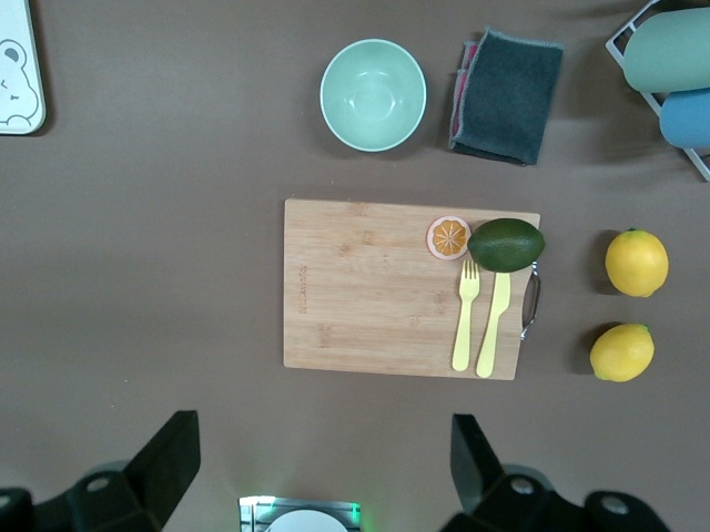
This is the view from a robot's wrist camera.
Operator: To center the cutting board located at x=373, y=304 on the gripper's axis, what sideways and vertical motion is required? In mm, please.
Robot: Right 36 millimetres; down 38 millimetres.
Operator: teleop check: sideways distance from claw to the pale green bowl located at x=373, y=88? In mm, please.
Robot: Right 33 millimetres.
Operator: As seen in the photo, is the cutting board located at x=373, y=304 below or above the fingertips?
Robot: Above.
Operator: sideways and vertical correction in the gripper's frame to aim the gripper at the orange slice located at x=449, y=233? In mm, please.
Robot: Right 132 millimetres; up 59 millimetres.
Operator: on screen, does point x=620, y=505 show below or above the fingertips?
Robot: Below.
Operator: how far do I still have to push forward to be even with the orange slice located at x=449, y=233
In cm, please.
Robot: Around 39.5 centimetres.
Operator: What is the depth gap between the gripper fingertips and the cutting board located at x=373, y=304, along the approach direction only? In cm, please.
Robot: Around 41.7 centimetres.
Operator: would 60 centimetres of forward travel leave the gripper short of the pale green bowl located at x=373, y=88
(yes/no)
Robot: No.
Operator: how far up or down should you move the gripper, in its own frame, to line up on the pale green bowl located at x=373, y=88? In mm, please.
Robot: Up 233 millimetres.
